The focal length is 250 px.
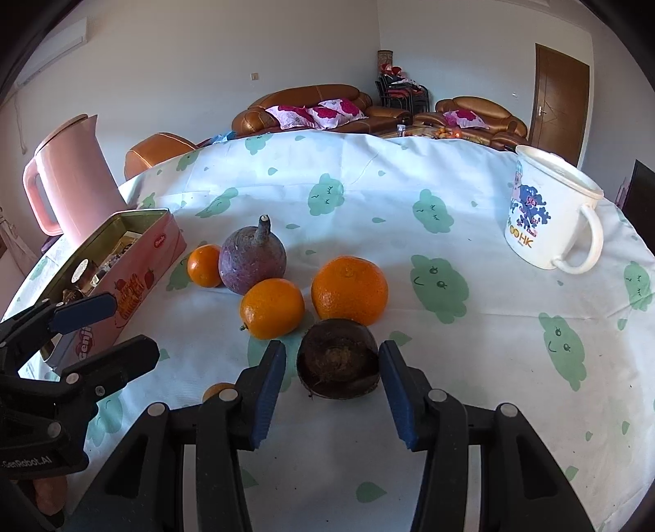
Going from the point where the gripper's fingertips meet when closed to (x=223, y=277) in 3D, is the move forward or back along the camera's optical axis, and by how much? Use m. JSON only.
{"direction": "forward", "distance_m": 0.033}

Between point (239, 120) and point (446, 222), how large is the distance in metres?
2.616

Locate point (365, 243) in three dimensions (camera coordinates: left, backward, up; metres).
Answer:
(-0.031, -0.217, 0.034)

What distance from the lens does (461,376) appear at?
125 millimetres

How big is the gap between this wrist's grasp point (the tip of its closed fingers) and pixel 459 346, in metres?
0.080

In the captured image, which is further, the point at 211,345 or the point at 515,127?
the point at 515,127

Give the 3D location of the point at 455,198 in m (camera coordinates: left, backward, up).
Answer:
(-0.144, -0.251, 0.096)

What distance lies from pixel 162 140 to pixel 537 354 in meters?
1.612

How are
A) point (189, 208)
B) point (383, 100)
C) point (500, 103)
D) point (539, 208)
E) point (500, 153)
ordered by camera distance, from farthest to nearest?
1. point (383, 100)
2. point (500, 103)
3. point (189, 208)
4. point (500, 153)
5. point (539, 208)

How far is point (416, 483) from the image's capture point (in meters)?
0.087

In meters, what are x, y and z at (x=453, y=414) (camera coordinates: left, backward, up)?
(-0.039, -0.065, -0.042)

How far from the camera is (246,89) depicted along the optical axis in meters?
2.005

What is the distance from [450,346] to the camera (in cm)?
13.9

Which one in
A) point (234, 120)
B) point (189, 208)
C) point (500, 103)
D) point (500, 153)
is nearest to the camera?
point (500, 153)

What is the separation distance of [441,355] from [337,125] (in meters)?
2.643

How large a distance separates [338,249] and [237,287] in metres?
0.093

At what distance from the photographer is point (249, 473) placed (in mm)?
96

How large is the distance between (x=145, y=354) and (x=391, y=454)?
128mm

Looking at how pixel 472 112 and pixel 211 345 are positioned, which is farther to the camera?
pixel 472 112

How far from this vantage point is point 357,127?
2.247 meters

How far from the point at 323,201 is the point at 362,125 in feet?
8.485

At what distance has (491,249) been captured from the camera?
203 mm

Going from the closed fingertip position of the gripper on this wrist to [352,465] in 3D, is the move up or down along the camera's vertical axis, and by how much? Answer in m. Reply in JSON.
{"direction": "down", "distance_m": 0.053}

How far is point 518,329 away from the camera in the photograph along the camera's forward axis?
14.0cm

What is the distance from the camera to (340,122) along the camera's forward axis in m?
2.236

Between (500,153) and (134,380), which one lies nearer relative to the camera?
(134,380)

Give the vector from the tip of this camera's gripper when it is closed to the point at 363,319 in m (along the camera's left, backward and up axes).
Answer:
(-0.018, -0.012, 0.015)
